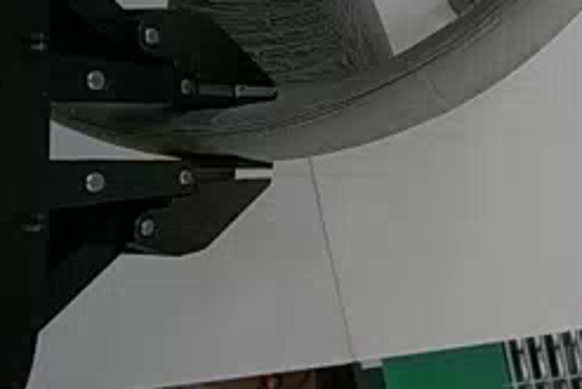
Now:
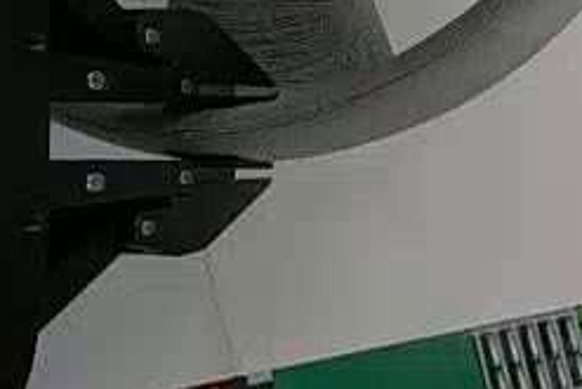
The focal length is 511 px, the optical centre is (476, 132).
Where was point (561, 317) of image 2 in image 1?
hidden
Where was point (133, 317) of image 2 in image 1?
[272, 311]
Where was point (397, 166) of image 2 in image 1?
[489, 208]
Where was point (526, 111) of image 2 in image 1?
out of view
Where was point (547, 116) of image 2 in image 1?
out of view
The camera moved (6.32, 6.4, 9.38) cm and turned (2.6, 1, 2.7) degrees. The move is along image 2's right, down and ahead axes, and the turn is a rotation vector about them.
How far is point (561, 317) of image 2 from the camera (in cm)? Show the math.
Match in image 1: hidden, so can't triangulate
Depth by eye ≈ 112.0 cm
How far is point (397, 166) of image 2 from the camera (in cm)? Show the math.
Match in image 1: (489, 208)
Lens distortion: small
Without the rotation = (489, 208) rotated by (-2.6, -1, -2.7) degrees = (484, 231)
Parallax in x = 484 - 397 = 87 px
Pixels from centre = 484 - 476 = 8 px
Depth = (focal length * move right - pixels from centre * move ahead) / parallax = (511 * 6.32 - 8 * 9.38) / 87 = (3229.52 - 75.04) / 87 = 3154.48 / 87 = 36.3 cm
